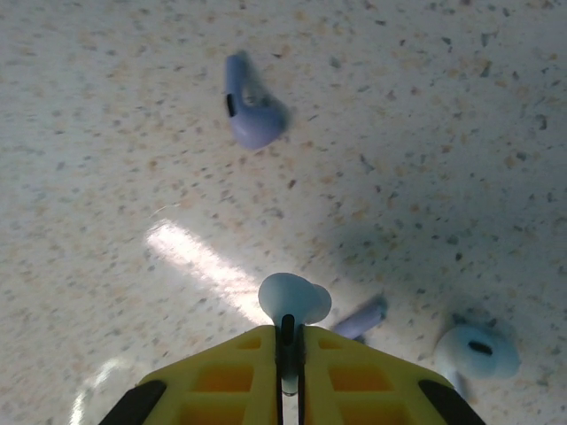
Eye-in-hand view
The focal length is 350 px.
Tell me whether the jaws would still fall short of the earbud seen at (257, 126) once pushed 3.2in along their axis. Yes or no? No.
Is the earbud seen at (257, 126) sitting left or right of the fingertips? Compared with the jaws, the earbud seen at (257, 126) is off to the left.
